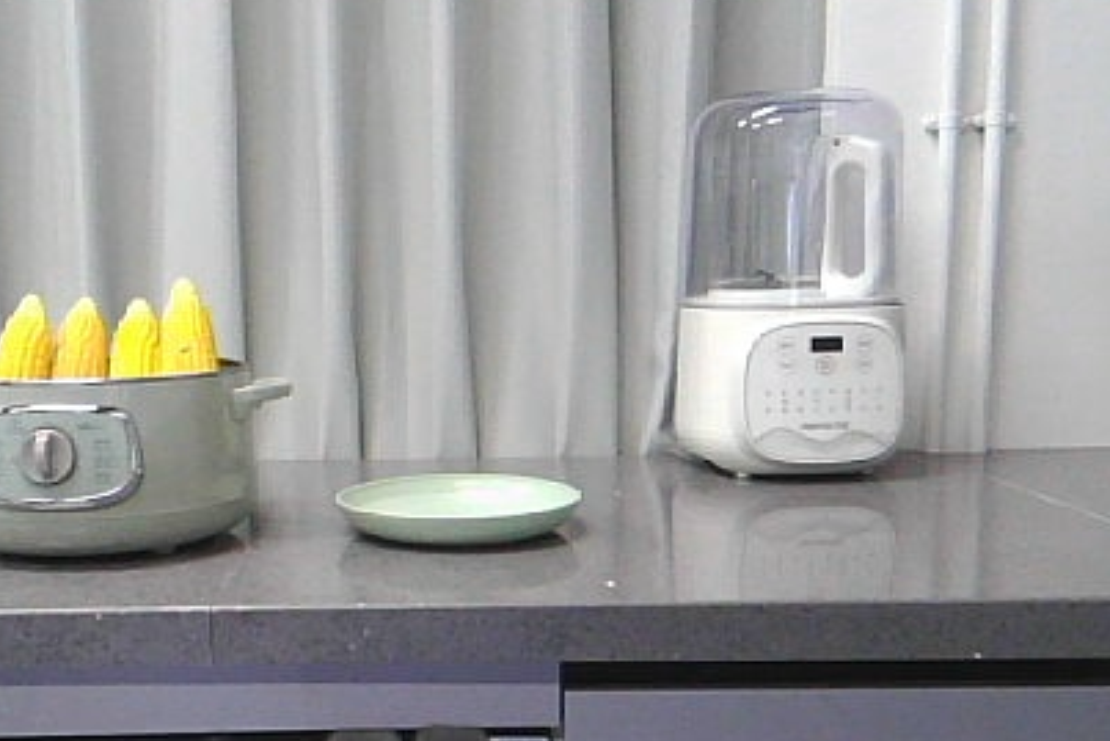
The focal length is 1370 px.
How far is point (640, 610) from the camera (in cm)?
87.7
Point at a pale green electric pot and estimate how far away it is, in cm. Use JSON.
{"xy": [86, 461], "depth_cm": 95.8}
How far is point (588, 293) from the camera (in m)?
1.463
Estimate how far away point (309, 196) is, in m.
1.456
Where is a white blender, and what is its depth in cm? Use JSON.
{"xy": [789, 285], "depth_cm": 133.5}
